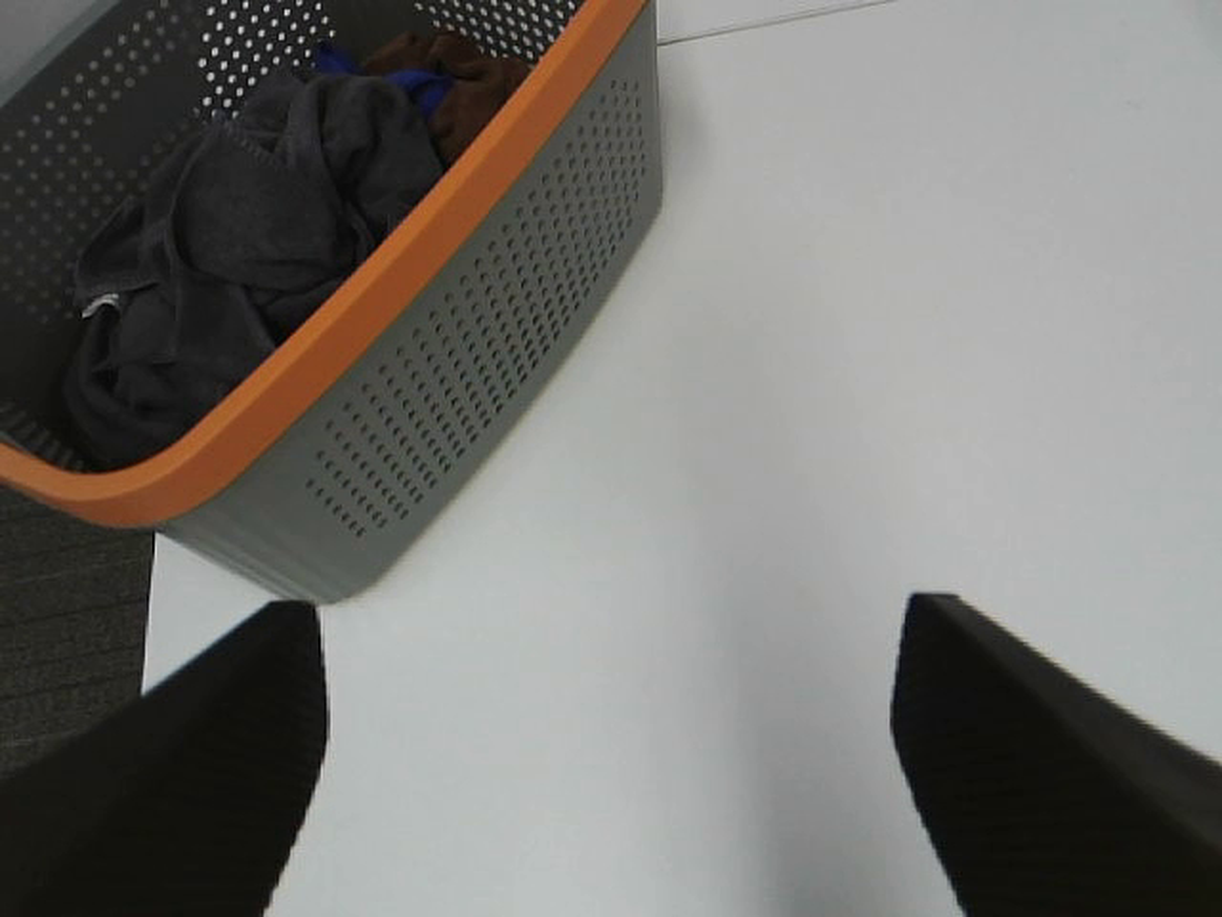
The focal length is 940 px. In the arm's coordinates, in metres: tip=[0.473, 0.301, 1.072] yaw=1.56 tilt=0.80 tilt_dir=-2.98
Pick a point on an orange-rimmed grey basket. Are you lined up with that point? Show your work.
Orange-rimmed grey basket: pixel (302, 486)
Spot straight below the gripper: (711, 792)
Offset right in the image ≈ -0.155 m
Offset up in the image ≈ 0.107 m
Image right, in the arm's axes = (cos(yaw), sin(yaw)) = (cos(1.56), sin(1.56)) = (0.011, 1.000)
Image up, in the arm's axes = (-sin(yaw), cos(yaw)) = (-1.000, 0.011)
Move = offset right · image right + offset up · image up = -0.155 · (0.011, 1.000) + 0.107 · (-1.000, 0.011) = (-0.109, -0.154) m
New position = tip + move = (0.473, 0.301) + (-0.109, -0.154) = (0.364, 0.147) m
Length of the move = √((-0.109)² + (-0.154)²) = 0.189 m
Lined up (within 0.02 m)? 0.189 ≥ 0.02, so no
